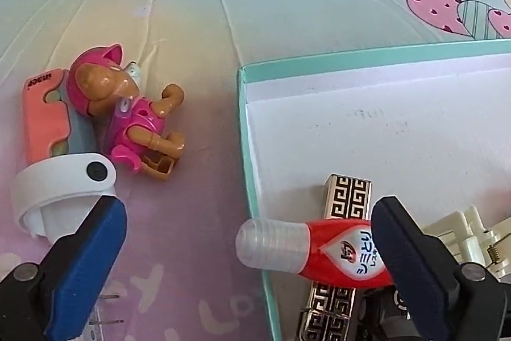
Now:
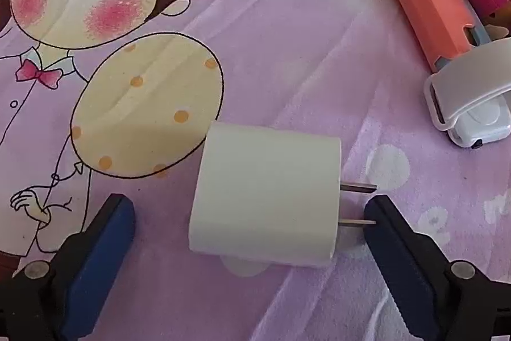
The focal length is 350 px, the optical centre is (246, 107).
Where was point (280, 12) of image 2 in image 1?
out of view
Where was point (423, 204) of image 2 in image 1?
hidden
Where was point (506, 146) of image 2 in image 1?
hidden
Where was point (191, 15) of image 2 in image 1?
out of view
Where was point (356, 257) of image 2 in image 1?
out of view
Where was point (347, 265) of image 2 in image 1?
out of view
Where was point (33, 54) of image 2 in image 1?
out of view
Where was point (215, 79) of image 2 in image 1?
out of view
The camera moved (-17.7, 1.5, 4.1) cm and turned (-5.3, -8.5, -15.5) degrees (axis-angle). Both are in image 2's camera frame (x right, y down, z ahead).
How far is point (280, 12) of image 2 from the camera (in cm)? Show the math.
Match in image 1: out of view, so can't triangulate
Depth by eye ≈ 15.3 cm
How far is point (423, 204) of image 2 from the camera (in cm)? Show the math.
Match in image 1: hidden, so can't triangulate
Depth by eye ≈ 11.8 cm
